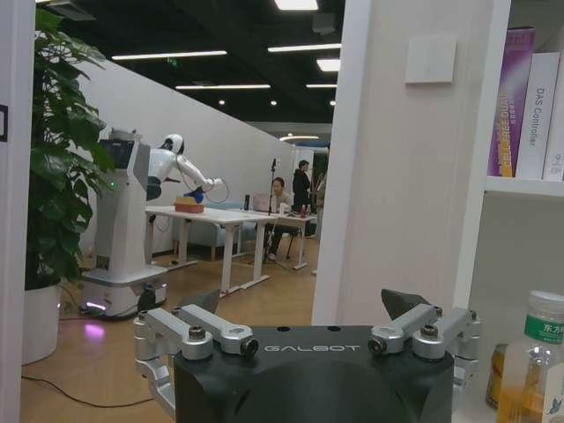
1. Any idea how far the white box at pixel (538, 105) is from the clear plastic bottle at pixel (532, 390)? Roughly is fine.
Approx. 0.36 m
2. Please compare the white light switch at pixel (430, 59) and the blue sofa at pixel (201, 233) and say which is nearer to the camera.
The white light switch
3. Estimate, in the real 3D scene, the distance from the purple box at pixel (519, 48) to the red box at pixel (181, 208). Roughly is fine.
Approx. 3.08 m
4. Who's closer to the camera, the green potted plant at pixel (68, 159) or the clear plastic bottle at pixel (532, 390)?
The clear plastic bottle
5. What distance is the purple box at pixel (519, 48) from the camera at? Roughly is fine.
Approx. 0.45 m
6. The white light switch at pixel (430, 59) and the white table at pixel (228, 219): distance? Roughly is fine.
Approx. 2.65 m
